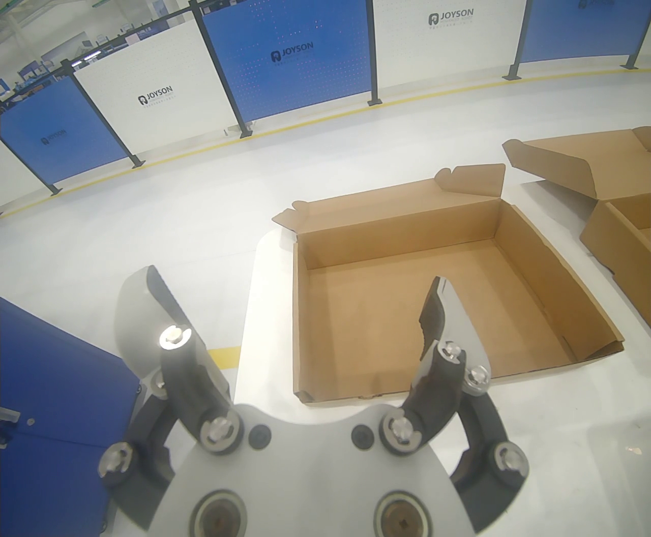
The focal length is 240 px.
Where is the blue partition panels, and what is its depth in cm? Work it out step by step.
Location: (291, 52)
Edge pixels: (222, 67), (367, 30)
Size in pixels = √((367 − 222)² + (67 − 30)²) = 150 px
Physical size ≈ 151.8 cm
Depth = focal length × physical size / size in pixels = 240 × 151.8 / 150 = 242.9 cm
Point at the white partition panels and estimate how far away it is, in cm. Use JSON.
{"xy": [157, 97], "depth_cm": 267.8}
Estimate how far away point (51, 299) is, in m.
1.789
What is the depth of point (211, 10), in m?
2.098
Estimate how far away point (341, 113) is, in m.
2.856
